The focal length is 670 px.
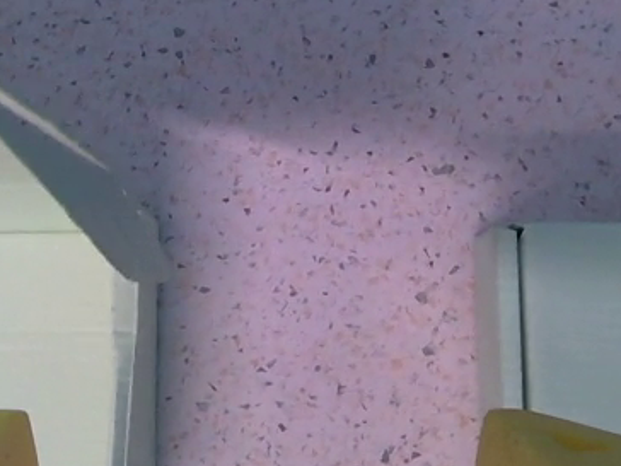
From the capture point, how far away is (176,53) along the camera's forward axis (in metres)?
0.24

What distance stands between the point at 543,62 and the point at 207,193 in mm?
126

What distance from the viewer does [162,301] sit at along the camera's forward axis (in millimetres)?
232

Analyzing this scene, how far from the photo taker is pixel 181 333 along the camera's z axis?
231 mm

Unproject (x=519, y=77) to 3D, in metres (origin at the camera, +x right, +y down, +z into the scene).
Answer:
(0.072, -0.054, 0.237)

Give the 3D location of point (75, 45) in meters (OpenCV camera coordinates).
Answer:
(-0.090, -0.072, 0.244)

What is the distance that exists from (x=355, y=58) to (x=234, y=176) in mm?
61

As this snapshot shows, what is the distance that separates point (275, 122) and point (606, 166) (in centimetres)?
11.3

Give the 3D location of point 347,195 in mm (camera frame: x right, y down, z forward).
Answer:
(12, -13, 234)

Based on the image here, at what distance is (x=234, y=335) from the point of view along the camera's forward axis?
0.756 ft

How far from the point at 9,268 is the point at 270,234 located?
0.317 ft

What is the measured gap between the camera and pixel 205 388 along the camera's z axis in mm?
229

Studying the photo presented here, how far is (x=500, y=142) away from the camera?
23.4 cm

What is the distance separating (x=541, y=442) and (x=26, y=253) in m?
0.20

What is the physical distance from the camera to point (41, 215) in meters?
0.22

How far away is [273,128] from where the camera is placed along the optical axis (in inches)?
9.36

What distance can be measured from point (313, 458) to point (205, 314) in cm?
5.9

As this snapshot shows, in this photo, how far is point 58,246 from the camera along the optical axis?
0.23 meters
